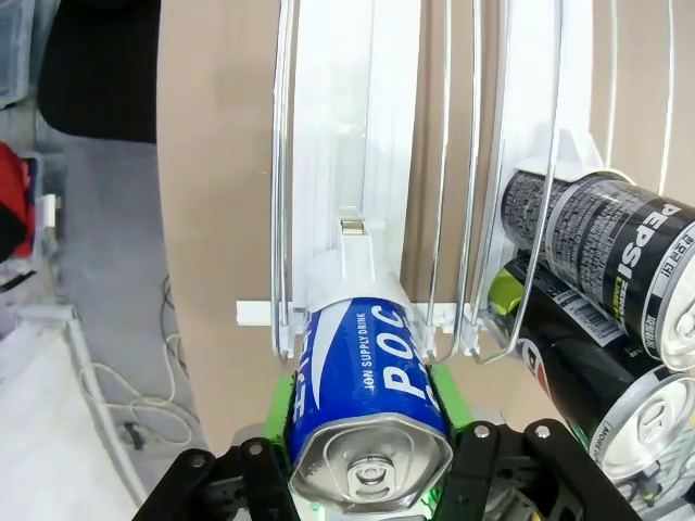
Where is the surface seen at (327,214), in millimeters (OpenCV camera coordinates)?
(-16, -38, 220)

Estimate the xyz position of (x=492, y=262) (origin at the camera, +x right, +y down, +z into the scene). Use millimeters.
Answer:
(86, -12, 237)

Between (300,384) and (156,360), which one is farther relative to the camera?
(156,360)

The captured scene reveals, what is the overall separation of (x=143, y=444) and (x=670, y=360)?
182.9 cm

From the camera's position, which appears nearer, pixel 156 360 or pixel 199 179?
pixel 199 179

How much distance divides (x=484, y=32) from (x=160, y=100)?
191mm

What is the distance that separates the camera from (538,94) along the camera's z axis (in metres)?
0.199

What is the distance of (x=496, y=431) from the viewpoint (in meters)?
0.099

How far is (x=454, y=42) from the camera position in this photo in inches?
7.40

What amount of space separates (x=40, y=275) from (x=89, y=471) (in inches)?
32.44

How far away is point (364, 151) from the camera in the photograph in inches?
8.19

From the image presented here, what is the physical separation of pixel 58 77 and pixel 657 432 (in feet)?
3.149

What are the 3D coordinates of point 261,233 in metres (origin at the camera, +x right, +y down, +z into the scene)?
(-0.056, -0.028, 0.226)

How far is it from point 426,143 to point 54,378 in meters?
1.511

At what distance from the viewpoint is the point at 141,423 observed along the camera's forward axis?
1.397m

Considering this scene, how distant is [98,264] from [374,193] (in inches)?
50.55

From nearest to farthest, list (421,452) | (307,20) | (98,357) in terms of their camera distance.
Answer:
(421,452), (307,20), (98,357)

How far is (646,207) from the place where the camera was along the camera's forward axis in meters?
0.114

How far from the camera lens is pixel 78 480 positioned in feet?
3.760

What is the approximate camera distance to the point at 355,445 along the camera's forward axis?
0.358 feet

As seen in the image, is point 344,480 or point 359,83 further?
point 359,83

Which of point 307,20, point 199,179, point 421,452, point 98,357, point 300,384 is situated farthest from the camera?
point 98,357

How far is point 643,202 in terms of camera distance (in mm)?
118
